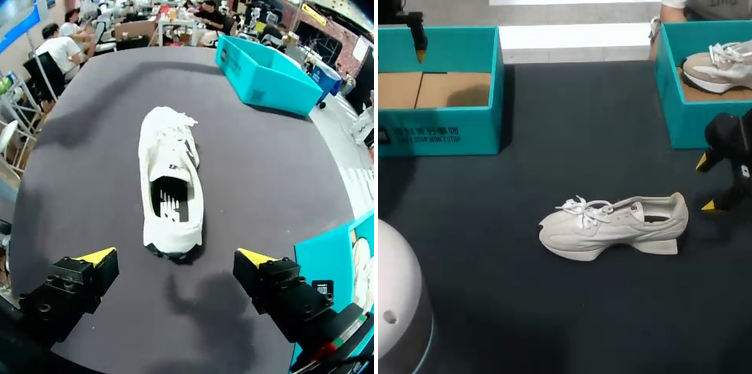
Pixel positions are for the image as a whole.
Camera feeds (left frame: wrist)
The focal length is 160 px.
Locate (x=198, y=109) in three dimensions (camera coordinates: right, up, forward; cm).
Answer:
(3.2, 20.5, 40.0)

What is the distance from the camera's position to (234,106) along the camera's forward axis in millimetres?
423

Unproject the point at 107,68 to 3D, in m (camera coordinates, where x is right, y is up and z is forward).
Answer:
(-0.325, 0.508, 0.504)

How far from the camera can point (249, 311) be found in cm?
21.1

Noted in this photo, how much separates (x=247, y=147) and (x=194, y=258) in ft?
0.877

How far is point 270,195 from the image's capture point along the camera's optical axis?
0.311 metres

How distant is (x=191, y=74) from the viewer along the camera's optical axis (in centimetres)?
49.3

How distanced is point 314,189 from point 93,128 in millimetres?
586

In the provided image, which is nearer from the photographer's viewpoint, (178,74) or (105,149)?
(105,149)

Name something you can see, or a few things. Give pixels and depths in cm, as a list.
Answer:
- shoe (169, 182): 25.6 cm
- dark insole (169, 199): 24.6 cm

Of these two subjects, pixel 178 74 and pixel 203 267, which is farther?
pixel 178 74

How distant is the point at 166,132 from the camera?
0.816ft

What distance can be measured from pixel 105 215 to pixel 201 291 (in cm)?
21.0

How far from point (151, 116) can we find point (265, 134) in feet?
0.962

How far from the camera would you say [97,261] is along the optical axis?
0.082 m

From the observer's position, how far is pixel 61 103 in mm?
397

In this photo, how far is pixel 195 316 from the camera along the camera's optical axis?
0.204m

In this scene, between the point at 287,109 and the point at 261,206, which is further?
the point at 287,109
